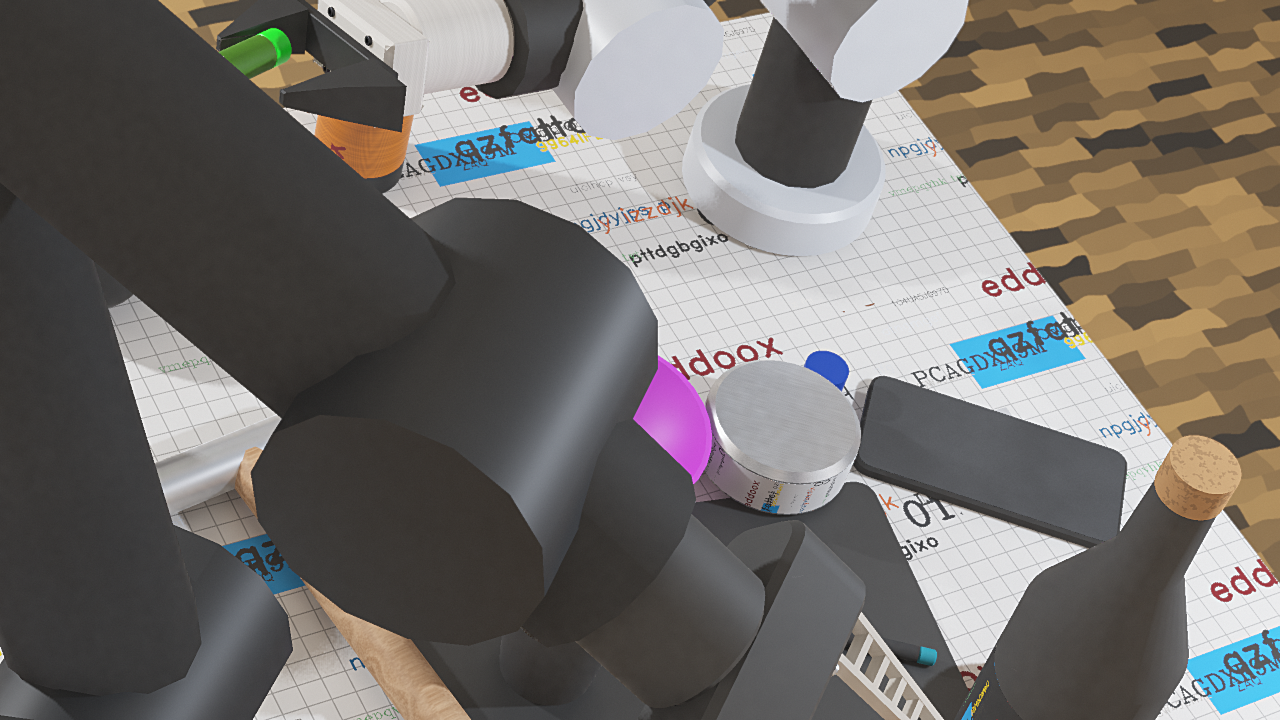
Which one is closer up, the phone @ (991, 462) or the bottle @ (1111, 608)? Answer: the bottle
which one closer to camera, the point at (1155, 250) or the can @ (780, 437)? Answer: the can @ (780, 437)
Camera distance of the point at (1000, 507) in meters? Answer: 1.38 metres
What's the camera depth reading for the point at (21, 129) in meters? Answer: 0.75 metres
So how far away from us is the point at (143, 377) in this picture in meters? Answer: 1.32 metres
